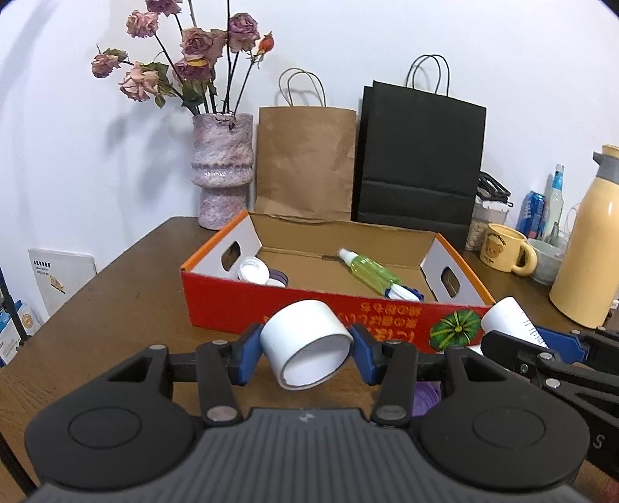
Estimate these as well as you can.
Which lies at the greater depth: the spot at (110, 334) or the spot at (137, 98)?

The spot at (137, 98)

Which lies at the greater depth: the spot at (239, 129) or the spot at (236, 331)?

The spot at (239, 129)

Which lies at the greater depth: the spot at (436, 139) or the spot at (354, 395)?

The spot at (436, 139)

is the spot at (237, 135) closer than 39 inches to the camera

Yes

